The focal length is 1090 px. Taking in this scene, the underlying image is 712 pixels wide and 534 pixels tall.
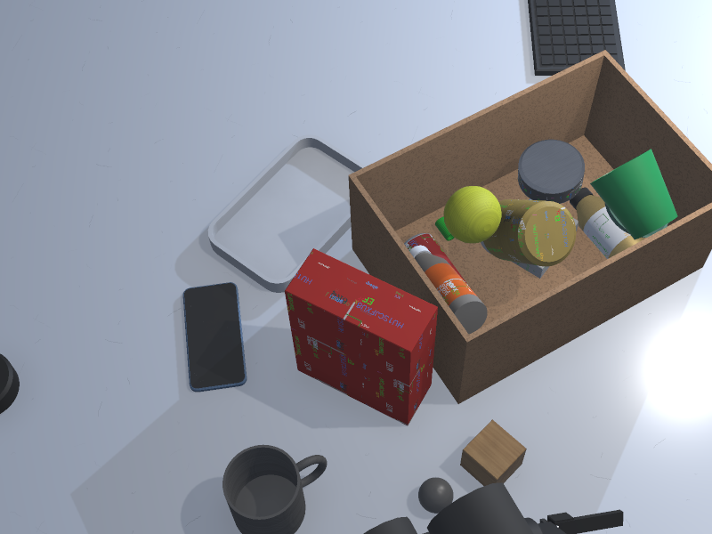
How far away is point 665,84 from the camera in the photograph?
1.578m

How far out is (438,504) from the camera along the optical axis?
1.235m

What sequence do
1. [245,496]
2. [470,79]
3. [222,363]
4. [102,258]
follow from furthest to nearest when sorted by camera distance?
[470,79]
[102,258]
[222,363]
[245,496]

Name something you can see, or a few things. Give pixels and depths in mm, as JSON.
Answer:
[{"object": "ball", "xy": [435, 495], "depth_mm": 1234}, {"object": "mug", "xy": [268, 489], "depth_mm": 1279}]

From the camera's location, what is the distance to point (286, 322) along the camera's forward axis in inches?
54.96

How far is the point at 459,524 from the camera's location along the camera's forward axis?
0.838 m

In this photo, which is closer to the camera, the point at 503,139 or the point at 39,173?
the point at 503,139

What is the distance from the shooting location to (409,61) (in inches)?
63.49

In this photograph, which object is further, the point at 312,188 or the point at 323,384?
the point at 312,188

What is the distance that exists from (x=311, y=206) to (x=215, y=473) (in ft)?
1.292

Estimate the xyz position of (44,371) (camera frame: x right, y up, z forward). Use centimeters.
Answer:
(-39.3, -13.2, 136.9)

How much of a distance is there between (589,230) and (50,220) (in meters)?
0.723

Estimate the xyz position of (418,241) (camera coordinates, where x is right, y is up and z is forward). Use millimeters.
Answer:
(80, 32, 1387)

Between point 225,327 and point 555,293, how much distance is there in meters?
0.428

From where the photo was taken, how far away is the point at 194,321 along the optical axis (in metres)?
1.391

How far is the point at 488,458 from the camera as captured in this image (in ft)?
4.074

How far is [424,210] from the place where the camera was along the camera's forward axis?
1.458 meters

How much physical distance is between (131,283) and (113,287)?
0.93 inches
